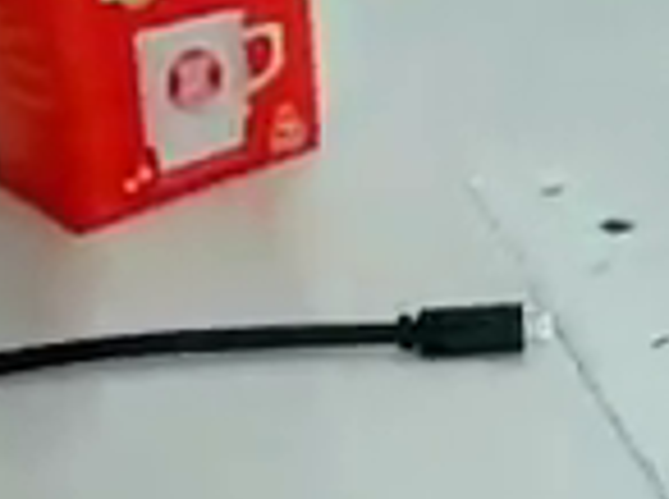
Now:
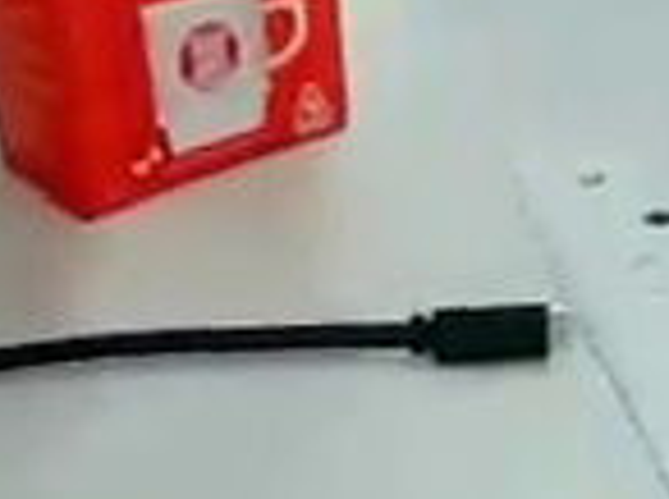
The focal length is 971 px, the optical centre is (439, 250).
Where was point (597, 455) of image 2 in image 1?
[570, 433]
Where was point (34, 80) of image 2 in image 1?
[28, 99]
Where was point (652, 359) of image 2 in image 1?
[614, 350]
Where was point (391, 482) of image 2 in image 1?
[390, 460]
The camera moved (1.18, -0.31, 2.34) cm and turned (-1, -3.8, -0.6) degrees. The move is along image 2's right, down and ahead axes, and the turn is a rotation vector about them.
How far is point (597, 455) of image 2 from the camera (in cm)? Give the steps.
Match in image 1: (570, 433)
Lens distortion: small
Without the rotation = (570, 433) rotated by (1, 3.8, 0.6) degrees = (634, 419)
Parallax in x = 634 - 597 = 37 px
Pixels from centre = 634 - 439 = 195 px
Depth = (focal length * move right - pixels from centre * move ahead) / parallax = (971 * 1.18 - 195 * 2.34) / 37 = (1145.78 - 456.3) / 37 = 689.48 / 37 = 18.6 cm
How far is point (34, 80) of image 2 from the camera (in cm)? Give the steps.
Match in image 1: (28, 99)
Lens distortion: too large to triangulate
Depth ≈ 29.0 cm
